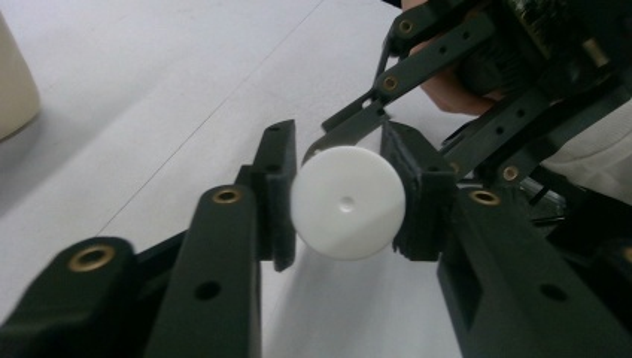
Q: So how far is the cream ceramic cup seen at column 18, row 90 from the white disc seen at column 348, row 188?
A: ~17.6 centimetres
